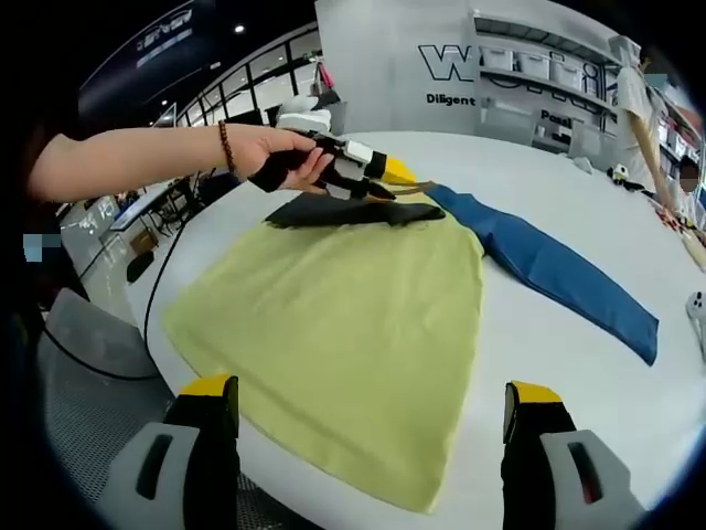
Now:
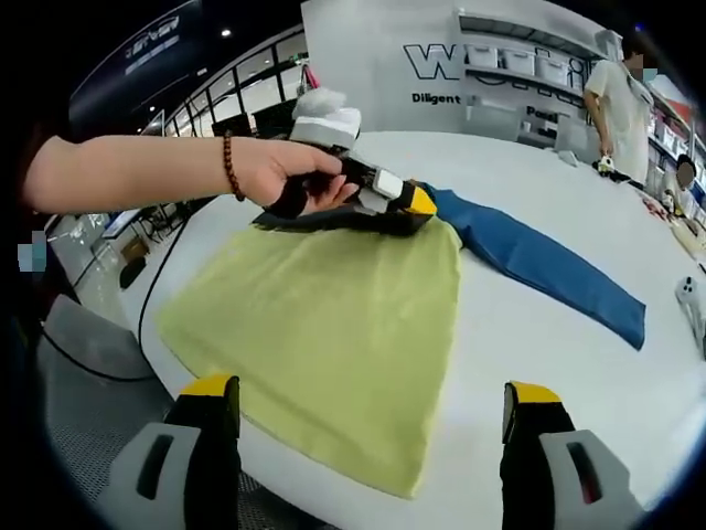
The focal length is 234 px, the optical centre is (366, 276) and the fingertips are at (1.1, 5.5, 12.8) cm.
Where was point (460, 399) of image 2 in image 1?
[482, 414]
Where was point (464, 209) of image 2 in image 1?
[486, 215]
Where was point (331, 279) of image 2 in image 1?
[345, 281]
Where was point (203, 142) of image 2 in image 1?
[203, 130]
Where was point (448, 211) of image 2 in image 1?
[469, 216]
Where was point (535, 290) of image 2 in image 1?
[556, 303]
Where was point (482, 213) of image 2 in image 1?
[503, 220]
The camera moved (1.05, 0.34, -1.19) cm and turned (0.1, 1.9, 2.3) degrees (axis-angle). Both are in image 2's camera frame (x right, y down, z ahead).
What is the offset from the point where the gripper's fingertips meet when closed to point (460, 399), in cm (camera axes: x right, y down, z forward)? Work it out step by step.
Same point in image 1: (482, 414)
Lens distortion: too large to triangulate
Estimated depth ≈ 14.0 cm
Right of the camera ≈ 6.7 cm
Down from the camera ≈ 8.7 cm
From the fingertips = (right, down, depth) − fingertips = (6.7, 8.7, 14.0) − (1.1, 5.5, 12.8) = (5.6, 3.2, 1.2) cm
Between the fingers? no
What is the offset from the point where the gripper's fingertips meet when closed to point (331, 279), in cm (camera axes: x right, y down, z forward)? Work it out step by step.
Same point in image 1: (345, 281)
Lens distortion: small
Without the rotation = (345, 281) rotated by (-0.1, -1.9, -2.3) degrees = (337, 282)
Parallax in x = 337 − 331 = 6 px, too small to triangulate
Estimated depth ≈ 24.5 cm
Right of the camera = (x − centre x) × depth / focal length = (331 − 366) × 24.5 / 234 = -3.7 cm
Down from the camera = (y − centre y) × depth / focal length = (279 − 276) × 24.5 / 234 = 0.3 cm
From the fingertips = (right, down, depth) − fingertips = (-3.7, 0.3, 24.5) − (1.1, 5.5, 12.8) = (-4.8, -5.2, 11.7) cm
Between the fingers? no
